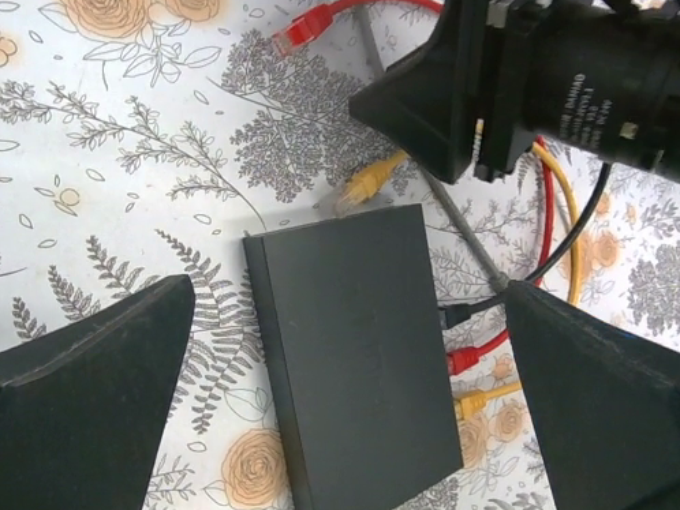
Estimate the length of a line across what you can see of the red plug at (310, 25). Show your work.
Real size: about 3.8 cm
Edges: (276, 45), (333, 12)
Apparent size = sqrt((333 - 276)^2 + (45 - 12)^2) = 66 px
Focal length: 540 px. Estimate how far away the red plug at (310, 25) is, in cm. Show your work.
Depth = focal length * real size / apparent size = 540 * 3.8 / 66 = 31.1 cm
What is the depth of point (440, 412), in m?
0.30
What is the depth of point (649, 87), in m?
0.19
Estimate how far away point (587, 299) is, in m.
0.43
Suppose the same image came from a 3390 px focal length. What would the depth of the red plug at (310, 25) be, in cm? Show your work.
Depth = focal length * real size / apparent size = 3390 * 3.8 / 66 = 195.2 cm
